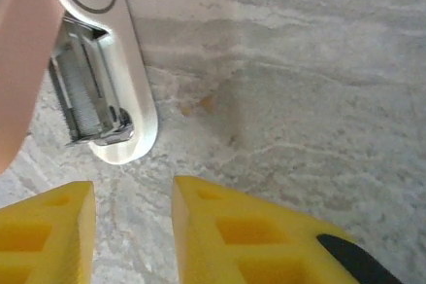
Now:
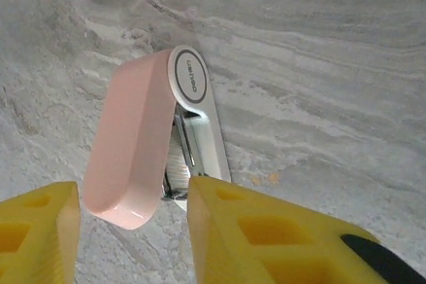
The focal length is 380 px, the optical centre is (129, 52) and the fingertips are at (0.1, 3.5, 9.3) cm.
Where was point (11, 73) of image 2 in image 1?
out of view
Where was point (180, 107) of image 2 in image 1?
[76, 21]
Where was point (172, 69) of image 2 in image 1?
out of view
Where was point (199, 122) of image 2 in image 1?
[108, 41]
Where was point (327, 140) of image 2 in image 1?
[267, 35]
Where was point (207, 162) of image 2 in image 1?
[121, 93]
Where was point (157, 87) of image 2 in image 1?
out of view
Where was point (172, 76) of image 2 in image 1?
out of view
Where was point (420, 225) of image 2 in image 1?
[399, 131]
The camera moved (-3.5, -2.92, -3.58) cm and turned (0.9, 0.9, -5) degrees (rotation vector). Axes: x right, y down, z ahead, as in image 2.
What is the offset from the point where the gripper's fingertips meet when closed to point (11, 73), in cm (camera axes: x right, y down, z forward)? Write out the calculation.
In image 1: out of view, so can't triangulate
Depth by eye ≈ 25.4 cm
Right of the camera = (x - centre x) * depth / focal length = (11 - 129) * 25.4 / 380 = -7.9 cm
Down from the camera = (y - centre y) * depth / focal length = (73 - 52) * 25.4 / 380 = 1.4 cm
From the fingertips = (right, down, depth) - fingertips = (-7.9, 1.4, 25.4) - (0.1, 3.5, 9.3) = (-8.0, -2.1, 16.1) cm
Between the fingers? no
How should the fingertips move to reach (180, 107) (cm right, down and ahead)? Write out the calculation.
In image 1: (76, 21)
Lens distortion: small
Corrected for the turn = (76, 21) rotated by (-0.9, -0.9, 5) degrees = (73, 22)
Shift in x = 73 - 180 = -107 px
Pixels from centre = 73 - 129 = -56 px
Depth = (focal length * move right - pixels from centre * move ahead) / shift = (380 * (-3.5) - (-56) * (-3.58)) / (-107) = (-1330 - 200.48) / (-107) = -1530.48 / (-107) = 14.3 cm
Right of the camera = (x - centre x) * depth / focal length = (180 - 129) * 14.3 / 380 = 1.9 cm
Down from the camera = (y - centre y) * depth / focal length = (107 - 52) * 14.3 / 380 = 2.1 cm
From the fingertips = (right, down, depth) - fingertips = (1.9, 2.1, 14.3) - (0.1, 3.5, 9.3) = (1.8, -1.4, 5.0) cm
Between the fingers? no
